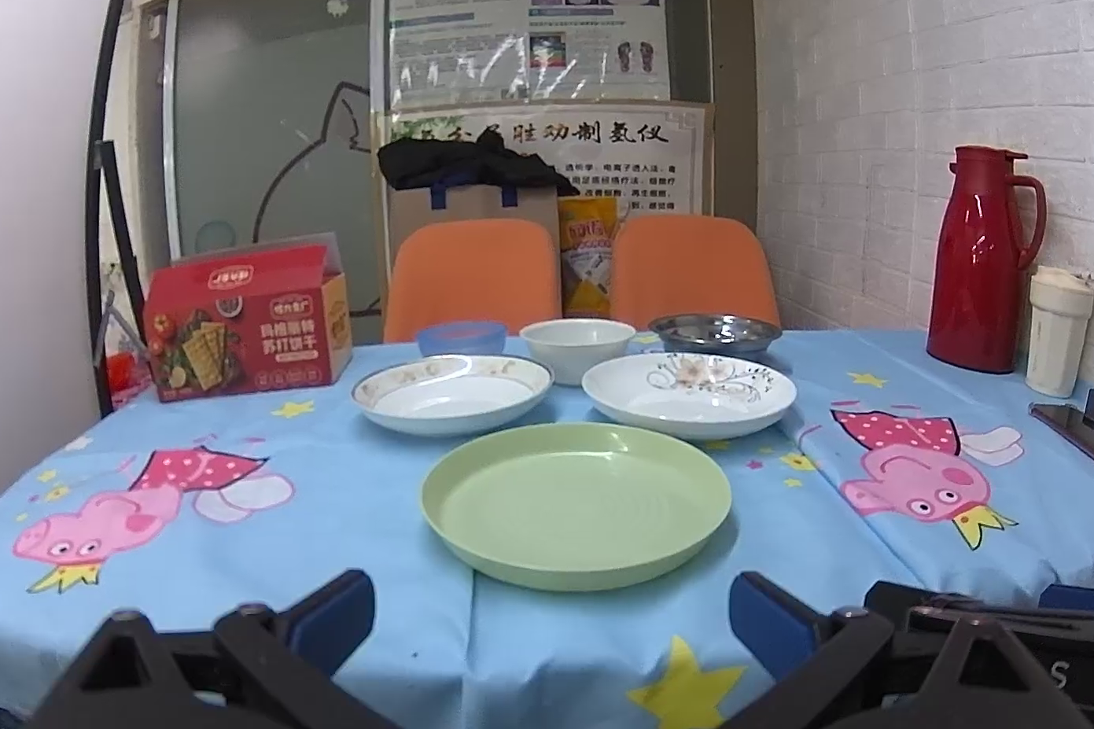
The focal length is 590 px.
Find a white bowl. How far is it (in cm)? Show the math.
Pixel: (571, 347)
Edge pixels: (530, 352), (624, 352)
Span in the image = 624 - 530 = 94 px
Real span ~ 9.0 cm
Depth = focal length * real span / span in the image = 590 * 9.0 / 94 = 56.5 cm
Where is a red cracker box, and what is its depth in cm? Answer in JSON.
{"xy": [234, 322], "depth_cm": 55.5}
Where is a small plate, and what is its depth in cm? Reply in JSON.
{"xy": [435, 397], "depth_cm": 53.4}
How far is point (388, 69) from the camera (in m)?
1.364
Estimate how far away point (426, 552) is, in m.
0.308
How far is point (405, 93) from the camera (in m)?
1.400
